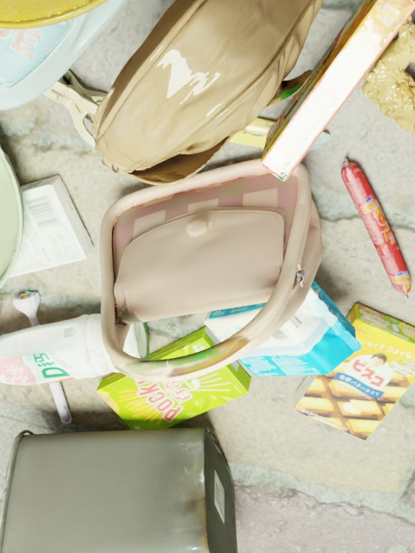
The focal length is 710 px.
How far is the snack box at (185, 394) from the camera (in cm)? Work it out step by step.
Edge pixels: (123, 420), (238, 363)
True size across the line of sight ≈ 14.3 cm
Size in pixels = √((238 − 123)² + (420 − 363)²) = 128 px
Depth = focal length × true size ÷ size in pixels = 710 × 14.3 ÷ 128 = 79.3 cm
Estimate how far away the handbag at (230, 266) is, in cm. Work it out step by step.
Edge pixels: (100, 256), (323, 256)
True size across the line of sight ≈ 18.1 cm
Size in pixels = 323 − 100 = 223 px
Depth = focal length × true size ÷ size in pixels = 710 × 18.1 ÷ 223 = 57.6 cm
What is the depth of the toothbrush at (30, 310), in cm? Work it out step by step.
Edge pixels: (26, 290), (61, 422)
True size across the line of sight ≈ 15.7 cm
Size in pixels = √((61 − 26)² + (422 − 290)²) = 137 px
Depth = focal length × true size ÷ size in pixels = 710 × 15.7 ÷ 137 = 81.4 cm
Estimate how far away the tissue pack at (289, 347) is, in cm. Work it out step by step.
Edge pixels: (213, 340), (334, 303)
True size across the line of sight ≈ 12.0 cm
Size in pixels = √((334 − 213)² + (340 − 303)²) = 127 px
Depth = focal length × true size ÷ size in pixels = 710 × 12.0 ÷ 127 = 67.1 cm
